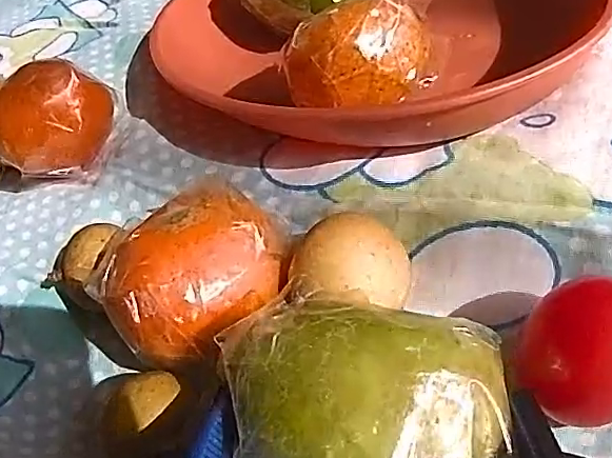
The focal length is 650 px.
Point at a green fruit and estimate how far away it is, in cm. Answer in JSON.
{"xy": [360, 407], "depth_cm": 9.6}
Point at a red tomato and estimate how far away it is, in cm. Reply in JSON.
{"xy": [588, 351], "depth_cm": 10.6}
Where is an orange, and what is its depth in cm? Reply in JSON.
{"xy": [50, 113], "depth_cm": 17.3}
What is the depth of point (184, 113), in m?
0.192
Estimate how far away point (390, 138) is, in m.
0.156
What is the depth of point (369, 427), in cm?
9.5
